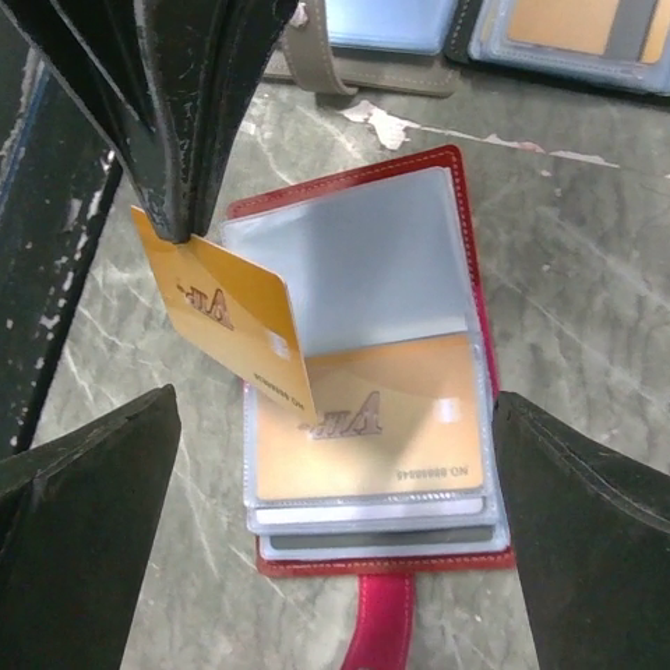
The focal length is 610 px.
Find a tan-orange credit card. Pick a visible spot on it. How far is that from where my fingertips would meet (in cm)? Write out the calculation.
Where the fingertips would meet: at (331, 408), depth ≈ 14.9 cm
Tan-orange credit card: at (390, 443), depth ≈ 21.7 cm
Ahead = object depth - fingertip depth = 21.7 - 14.9 = 6.8 cm
Right of the fingertips ≈ 1.9 cm
Down from the fingertips ≈ 2.1 cm
Total distance = sqrt(ahead^2 + right^2 + down^2) = sqrt(6.8^2 + 1.9^2 + 2.1^2) = 7.4 cm
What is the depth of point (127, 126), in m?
0.161
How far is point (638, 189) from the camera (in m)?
0.217
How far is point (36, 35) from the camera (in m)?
0.151
